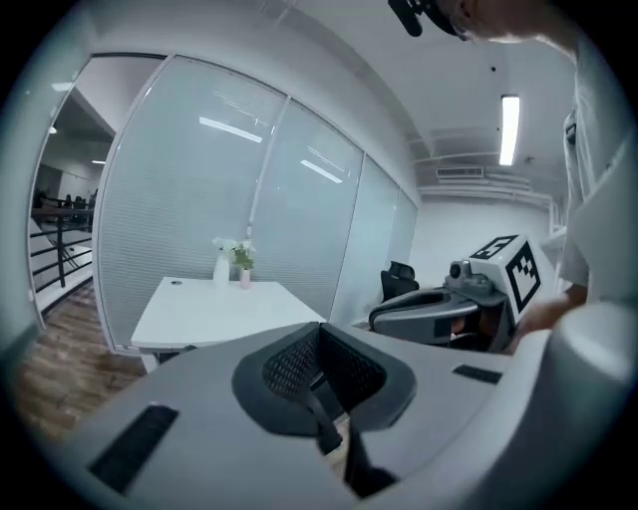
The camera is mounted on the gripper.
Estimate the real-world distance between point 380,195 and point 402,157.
101 centimetres
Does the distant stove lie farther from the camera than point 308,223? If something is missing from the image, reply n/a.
n/a
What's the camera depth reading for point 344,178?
147 centimetres
